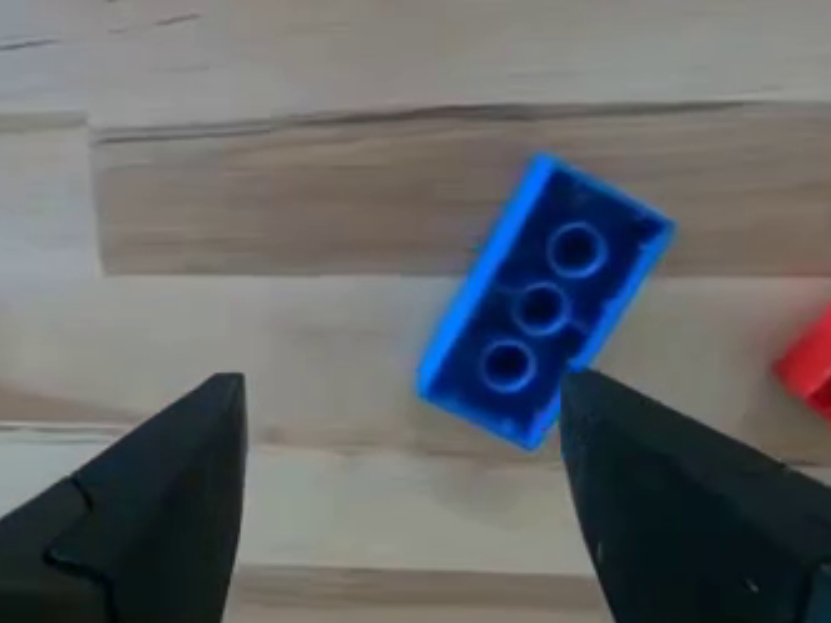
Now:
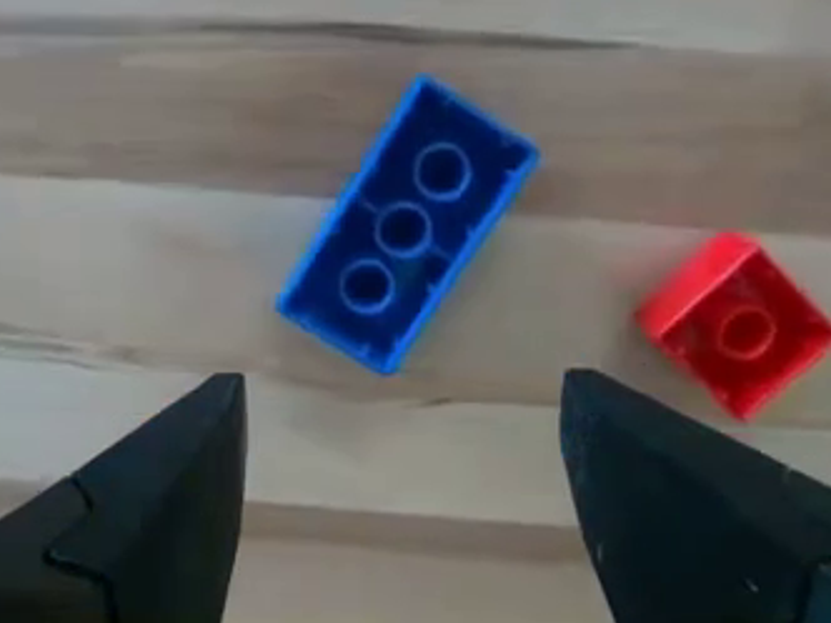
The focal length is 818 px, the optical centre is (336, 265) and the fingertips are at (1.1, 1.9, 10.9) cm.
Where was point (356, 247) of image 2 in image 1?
[494, 328]
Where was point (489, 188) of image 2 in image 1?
[624, 263]
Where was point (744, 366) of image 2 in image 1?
out of view
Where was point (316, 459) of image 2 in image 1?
[461, 527]
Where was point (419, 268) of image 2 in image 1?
[557, 344]
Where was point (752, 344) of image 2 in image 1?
out of view
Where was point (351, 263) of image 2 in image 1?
[490, 345]
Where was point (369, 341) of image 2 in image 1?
[510, 417]
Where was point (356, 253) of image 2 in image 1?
[494, 335]
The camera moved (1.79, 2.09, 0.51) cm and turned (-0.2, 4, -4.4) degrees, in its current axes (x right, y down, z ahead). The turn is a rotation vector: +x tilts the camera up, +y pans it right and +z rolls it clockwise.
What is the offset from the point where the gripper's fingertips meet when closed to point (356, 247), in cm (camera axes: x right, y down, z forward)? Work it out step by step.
Same point in image 1: (494, 328)
Lens distortion: small
Corrected for the turn = (494, 328) rotated by (0.2, -4, 4.4) degrees = (430, 334)
Parallax in y = 334 − 247 = 87 px
Pixels from centre = 334 − 265 = 69 px
Depth = (focal length × move down − pixels from centre × move ahead) / parallax = (818 × 2.09 − 69 × 0.51) / 87 = (1709.62 − 35.19) / 87 = 1674.43 / 87 = 19.2 cm
Right of the camera = (x − centre x) × depth / focal length = (356 − 336) × 19.2 / 818 = 0.5 cm
Down from the camera = (y − centre y) × depth / focal length = (247 − 265) × 19.2 / 818 = -0.4 cm
Offset = (right, down, depth) − fingertips = (0.5, -0.4, 19.2) − (1.1, 1.9, 10.9) = (-0.6, -2.3, 8.3) cm
Is that point where the fingertips would close? no
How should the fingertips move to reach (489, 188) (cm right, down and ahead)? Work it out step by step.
Same point in image 1: (624, 263)
Lens distortion: small
Corrected for the turn = (624, 263) rotated by (0.2, -4, 4.4) degrees = (561, 280)
Parallax in y = 280 − 188 = 92 px
Pixels from centre = 280 − 265 = 15 px
Depth = (focal length × move down − pixels from centre × move ahead) / parallax = (818 × 2.09 − 15 × 0.51) / 92 = (1709.62 − 7.65) / 92 = 1701.97 / 92 = 18.5 cm
Right of the camera = (x − centre x) × depth / focal length = (489 − 336) × 18.5 / 818 = 3.5 cm
Down from the camera = (y − centre y) × depth / focal length = (188 − 265) × 18.5 / 818 = -1.7 cm
Offset = (right, down, depth) − fingertips = (3.5, -1.7, 18.5) − (1.1, 1.9, 10.9) = (2.4, -3.6, 7.6) cm
Is that point where the fingertips would close? no
